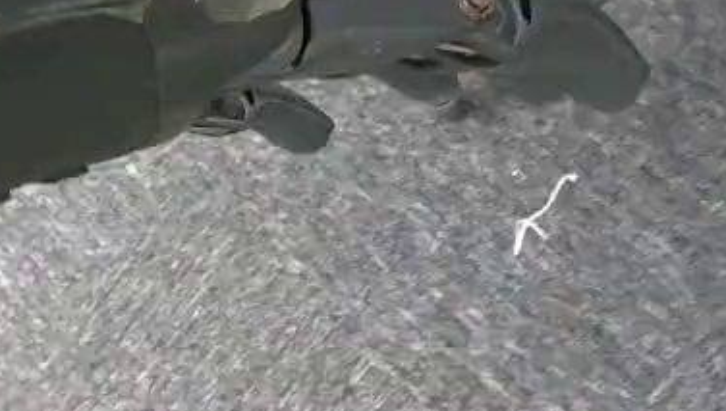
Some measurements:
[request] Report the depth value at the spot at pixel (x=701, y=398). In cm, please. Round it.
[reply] 32 cm.
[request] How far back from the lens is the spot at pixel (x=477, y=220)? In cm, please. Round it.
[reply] 37 cm.
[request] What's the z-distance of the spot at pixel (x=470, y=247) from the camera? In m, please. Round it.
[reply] 0.37 m.
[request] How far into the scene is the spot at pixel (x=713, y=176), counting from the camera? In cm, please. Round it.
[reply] 33 cm.
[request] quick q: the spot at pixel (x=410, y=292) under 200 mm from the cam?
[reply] No.
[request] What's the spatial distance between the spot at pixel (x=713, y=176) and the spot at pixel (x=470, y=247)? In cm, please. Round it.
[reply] 11 cm.
